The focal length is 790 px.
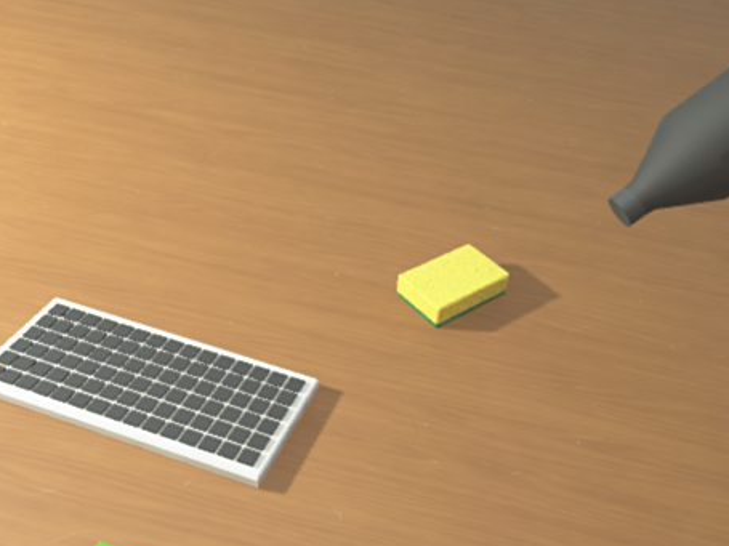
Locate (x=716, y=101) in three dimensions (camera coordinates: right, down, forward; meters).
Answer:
(0.282, -0.137, 0.618)

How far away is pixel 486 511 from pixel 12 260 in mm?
601

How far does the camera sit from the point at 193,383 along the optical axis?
0.764 metres

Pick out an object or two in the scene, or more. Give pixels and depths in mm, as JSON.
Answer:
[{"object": "keyboard", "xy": [149, 389], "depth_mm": 756}, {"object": "sponge", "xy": [452, 285], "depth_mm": 876}]

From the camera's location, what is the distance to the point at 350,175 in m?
1.100

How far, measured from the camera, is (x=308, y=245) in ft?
3.183

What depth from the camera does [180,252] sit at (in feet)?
3.113

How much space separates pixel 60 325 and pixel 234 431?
231 millimetres

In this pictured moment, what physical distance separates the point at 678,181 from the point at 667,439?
272 millimetres

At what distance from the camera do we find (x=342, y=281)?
3.020ft

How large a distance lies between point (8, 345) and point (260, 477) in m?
0.299

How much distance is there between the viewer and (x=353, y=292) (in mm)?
906

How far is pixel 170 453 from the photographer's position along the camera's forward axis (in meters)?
0.710

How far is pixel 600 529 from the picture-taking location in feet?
2.199

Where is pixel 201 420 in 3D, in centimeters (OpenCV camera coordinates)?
(-14.9, 13.5, 72.9)
